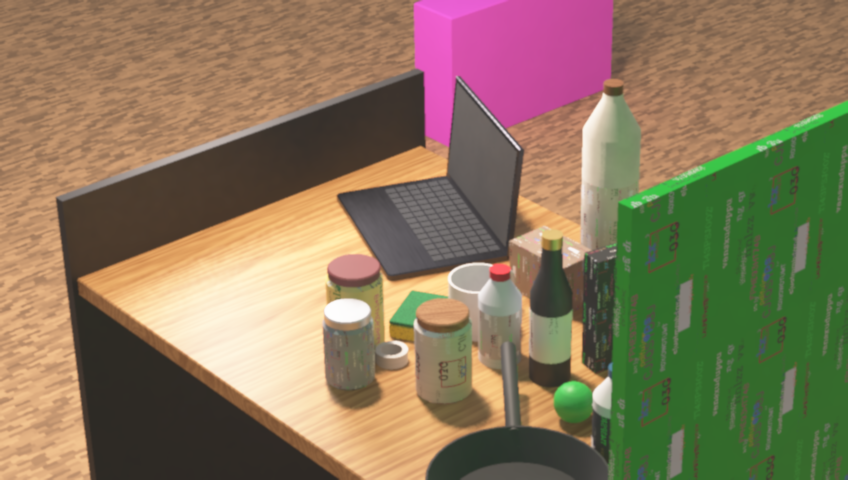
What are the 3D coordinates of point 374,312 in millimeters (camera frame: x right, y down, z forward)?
(-71, 105, 2763)

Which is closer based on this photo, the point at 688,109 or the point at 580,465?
the point at 580,465

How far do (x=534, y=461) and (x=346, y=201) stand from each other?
79.8cm

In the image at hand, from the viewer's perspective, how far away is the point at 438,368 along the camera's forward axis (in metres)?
2.65

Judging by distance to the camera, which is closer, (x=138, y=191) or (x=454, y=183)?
(x=138, y=191)

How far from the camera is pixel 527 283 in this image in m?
2.93

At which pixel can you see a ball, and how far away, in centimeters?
(573, 402), 260.4 centimeters

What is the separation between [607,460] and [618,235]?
0.64 meters

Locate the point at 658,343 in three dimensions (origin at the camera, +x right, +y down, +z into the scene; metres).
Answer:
(0.249, 0.110, 2.037)

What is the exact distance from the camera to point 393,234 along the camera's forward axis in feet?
10.17

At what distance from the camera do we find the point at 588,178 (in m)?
2.93

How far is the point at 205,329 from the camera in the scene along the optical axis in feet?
9.43

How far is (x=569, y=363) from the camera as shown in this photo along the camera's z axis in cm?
271.7

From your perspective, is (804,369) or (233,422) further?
(233,422)

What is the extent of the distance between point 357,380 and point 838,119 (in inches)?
34.57

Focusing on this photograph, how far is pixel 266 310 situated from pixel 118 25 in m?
2.98

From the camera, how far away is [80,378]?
10.189ft

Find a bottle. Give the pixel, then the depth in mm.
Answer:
(550, 316), 2661 mm

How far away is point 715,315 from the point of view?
2088mm
